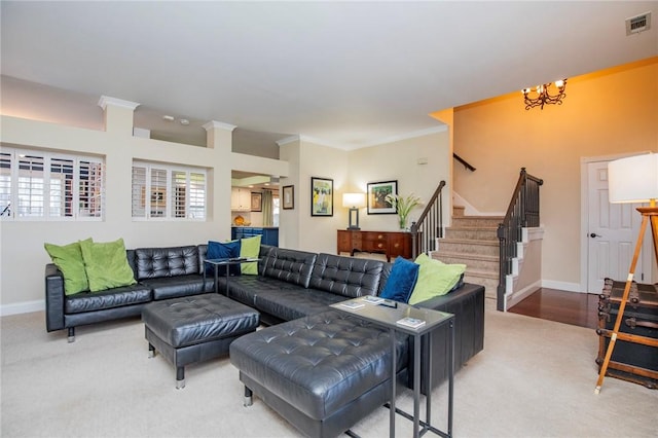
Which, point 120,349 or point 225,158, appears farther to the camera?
point 225,158

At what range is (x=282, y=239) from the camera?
6.55 metres

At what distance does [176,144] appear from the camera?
496 centimetres

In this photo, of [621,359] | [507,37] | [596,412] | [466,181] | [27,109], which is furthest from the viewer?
[466,181]

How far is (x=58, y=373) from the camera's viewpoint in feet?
7.89

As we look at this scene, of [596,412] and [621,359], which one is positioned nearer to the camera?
[596,412]

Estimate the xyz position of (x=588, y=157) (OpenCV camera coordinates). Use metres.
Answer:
(4.13, -0.97, 5.02)

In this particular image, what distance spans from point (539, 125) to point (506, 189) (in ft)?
3.93

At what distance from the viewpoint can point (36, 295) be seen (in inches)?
160

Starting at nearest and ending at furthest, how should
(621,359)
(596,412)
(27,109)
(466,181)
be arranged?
1. (596,412)
2. (621,359)
3. (27,109)
4. (466,181)

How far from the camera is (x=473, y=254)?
16.1 feet

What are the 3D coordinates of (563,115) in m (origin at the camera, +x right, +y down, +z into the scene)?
(3.93, -1.73, 5.29)

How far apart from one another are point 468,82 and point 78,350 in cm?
491

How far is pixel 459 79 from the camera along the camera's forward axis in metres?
3.69

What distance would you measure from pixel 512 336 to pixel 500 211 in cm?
340

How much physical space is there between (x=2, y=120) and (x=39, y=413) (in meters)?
3.53

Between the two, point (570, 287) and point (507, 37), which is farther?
point (570, 287)

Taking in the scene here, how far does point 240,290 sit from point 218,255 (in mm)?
894

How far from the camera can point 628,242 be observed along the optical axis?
15.5ft

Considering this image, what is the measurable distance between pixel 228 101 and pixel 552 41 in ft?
12.3

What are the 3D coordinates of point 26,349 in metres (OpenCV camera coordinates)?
(-2.72, 1.17, 2.84)

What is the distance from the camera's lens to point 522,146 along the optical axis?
5703 millimetres

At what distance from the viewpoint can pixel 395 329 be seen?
1512 mm
